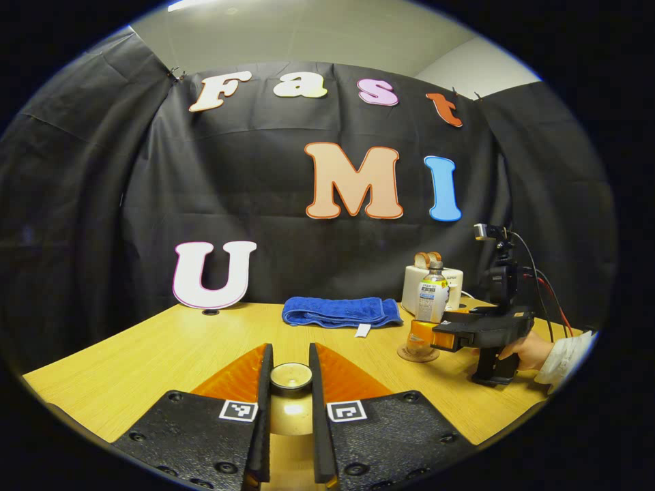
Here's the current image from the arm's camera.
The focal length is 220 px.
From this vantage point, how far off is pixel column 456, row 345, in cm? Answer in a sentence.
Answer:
Pixel column 456, row 345 appears at a camera distance of 21.6 centimeters.
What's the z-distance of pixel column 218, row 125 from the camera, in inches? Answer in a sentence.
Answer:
From where the picture was taken, pixel column 218, row 125 is about 27.4 inches away.
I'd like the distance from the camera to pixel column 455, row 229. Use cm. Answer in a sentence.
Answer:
The camera is separated from pixel column 455, row 229 by 75.4 centimeters.
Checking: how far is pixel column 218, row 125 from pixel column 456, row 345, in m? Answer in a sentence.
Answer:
Pixel column 218, row 125 and pixel column 456, row 345 are 1.051 meters apart.
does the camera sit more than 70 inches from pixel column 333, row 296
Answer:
No.
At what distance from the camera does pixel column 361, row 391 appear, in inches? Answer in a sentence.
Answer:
The distance from the camera to pixel column 361, row 391 is 3.4 inches.
